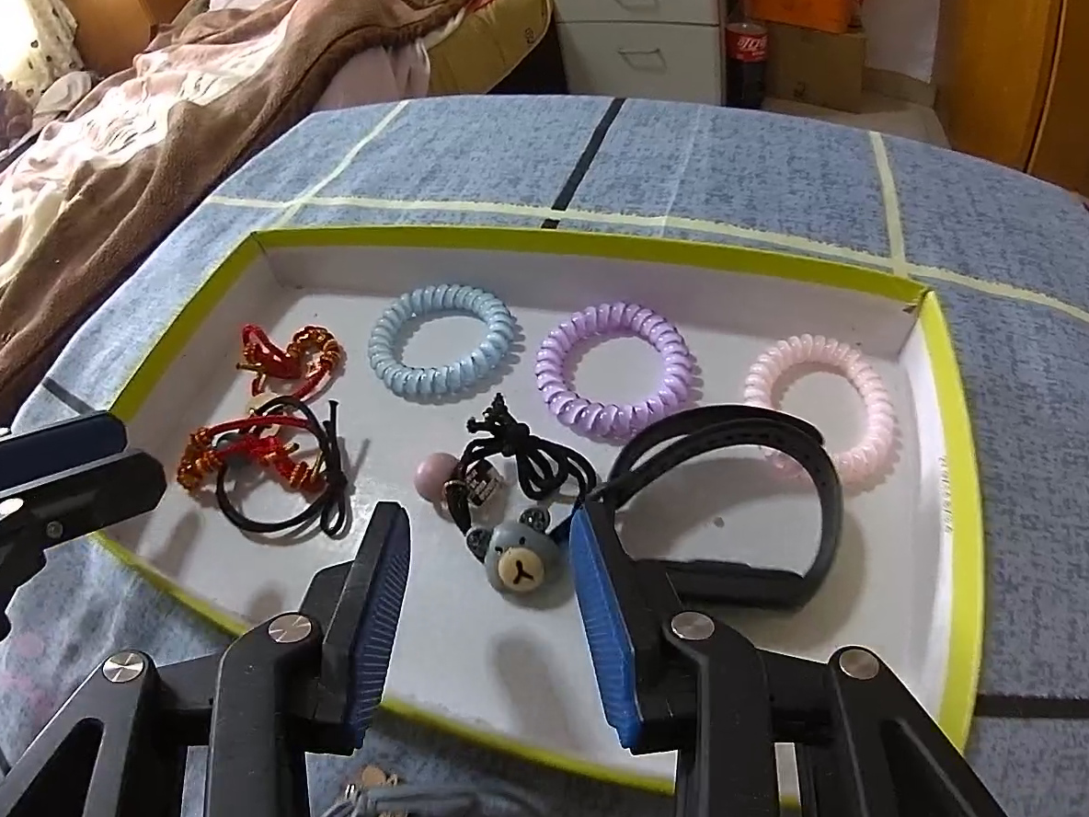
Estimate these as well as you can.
1. How far apart, point to point, are the light blue coil at (441, 298) and the pink coil at (869, 456)?
A: 107 mm
B: 162 mm
C: 47 mm
D: 71 mm
B: 162 mm
2. Depth of the purple coil at (593, 419) from the viewer?
A: 304 mm
B: 92 mm
C: 167 mm
D: 553 mm
C: 167 mm
3. So how far away from us is the pink coil at (869, 456) in this picture?
A: 138 mm
B: 296 mm
A: 138 mm
4. Looking at the picture, what's the actual width of the light blue coil at (441, 298)?
A: 105 mm
B: 385 mm
C: 201 mm
D: 54 mm
D: 54 mm
